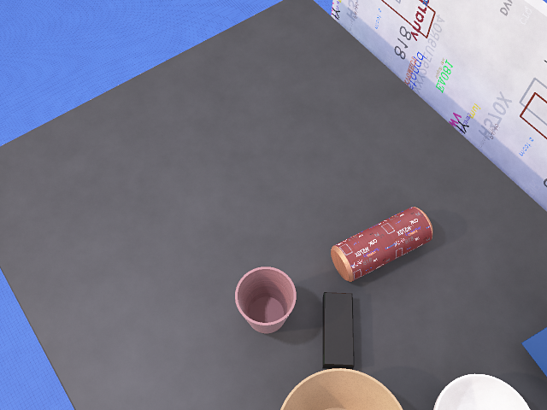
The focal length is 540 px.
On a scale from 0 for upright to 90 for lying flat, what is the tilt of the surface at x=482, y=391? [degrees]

39

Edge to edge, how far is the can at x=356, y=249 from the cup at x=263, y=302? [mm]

80

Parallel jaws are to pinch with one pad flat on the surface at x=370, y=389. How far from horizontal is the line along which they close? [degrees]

25

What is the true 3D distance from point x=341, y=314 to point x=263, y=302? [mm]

104

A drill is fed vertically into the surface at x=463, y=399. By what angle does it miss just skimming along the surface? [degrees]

53

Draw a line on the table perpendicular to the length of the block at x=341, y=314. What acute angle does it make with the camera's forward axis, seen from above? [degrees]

87

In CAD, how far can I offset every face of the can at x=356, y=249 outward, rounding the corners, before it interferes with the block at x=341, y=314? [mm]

16

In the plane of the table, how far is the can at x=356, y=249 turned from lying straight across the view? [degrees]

28

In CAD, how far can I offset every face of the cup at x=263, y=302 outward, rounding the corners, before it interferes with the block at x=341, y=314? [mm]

45

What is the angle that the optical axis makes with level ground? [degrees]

61

